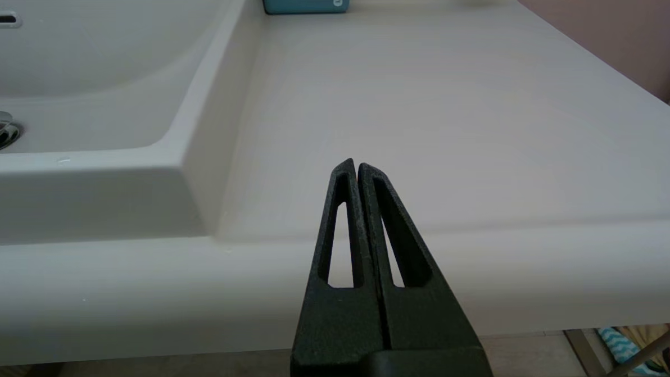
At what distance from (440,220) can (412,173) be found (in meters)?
0.045

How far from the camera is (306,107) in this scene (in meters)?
0.314

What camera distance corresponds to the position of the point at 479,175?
25.2 cm

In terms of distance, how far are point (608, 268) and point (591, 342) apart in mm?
818

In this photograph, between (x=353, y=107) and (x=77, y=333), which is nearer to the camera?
(x=77, y=333)

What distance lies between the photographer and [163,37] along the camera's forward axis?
42.3cm

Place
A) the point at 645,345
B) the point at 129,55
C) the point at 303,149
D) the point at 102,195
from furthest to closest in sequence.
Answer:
the point at 645,345 > the point at 129,55 > the point at 303,149 > the point at 102,195

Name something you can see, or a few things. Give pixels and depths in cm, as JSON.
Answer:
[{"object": "basin", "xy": [84, 88], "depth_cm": 44.5}, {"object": "counter", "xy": [449, 116], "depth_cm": 30.3}]

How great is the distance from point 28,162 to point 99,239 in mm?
52

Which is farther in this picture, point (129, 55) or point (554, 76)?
point (129, 55)

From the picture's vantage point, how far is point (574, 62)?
36.8cm

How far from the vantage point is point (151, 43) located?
1.396 ft

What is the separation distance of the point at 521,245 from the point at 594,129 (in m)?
0.158

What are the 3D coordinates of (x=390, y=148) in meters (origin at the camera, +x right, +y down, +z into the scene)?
(0.042, -0.030, 0.274)

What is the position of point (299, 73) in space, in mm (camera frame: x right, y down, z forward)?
(-36, -115, 359)

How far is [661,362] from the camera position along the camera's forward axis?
78.0 cm

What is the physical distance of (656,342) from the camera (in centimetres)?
71.7

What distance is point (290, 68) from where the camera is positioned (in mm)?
367
